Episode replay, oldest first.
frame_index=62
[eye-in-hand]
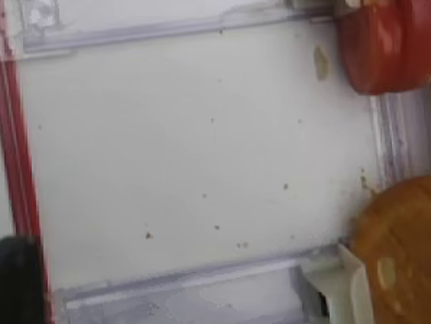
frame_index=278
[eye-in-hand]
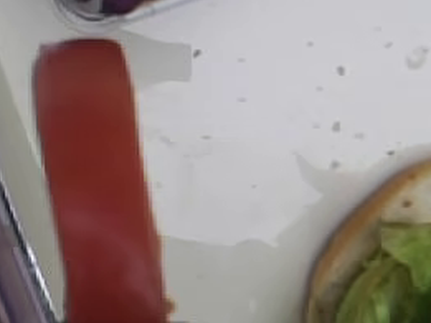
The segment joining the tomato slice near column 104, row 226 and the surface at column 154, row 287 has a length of 1 centimeter.
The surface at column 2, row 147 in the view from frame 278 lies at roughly 23 centimeters from the camera.
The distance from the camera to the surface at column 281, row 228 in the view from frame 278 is 26 centimeters.
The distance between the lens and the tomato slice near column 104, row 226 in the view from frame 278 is 9 centimeters.
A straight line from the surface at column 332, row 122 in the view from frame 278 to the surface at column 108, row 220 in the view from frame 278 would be 16 centimeters long.
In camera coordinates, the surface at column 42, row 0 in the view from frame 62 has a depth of 31 centimeters.
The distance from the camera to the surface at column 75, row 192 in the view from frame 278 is 9 centimeters.
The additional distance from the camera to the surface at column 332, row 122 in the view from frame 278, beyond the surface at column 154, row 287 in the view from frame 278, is 15 centimeters.
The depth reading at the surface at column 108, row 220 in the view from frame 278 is 9 centimeters.
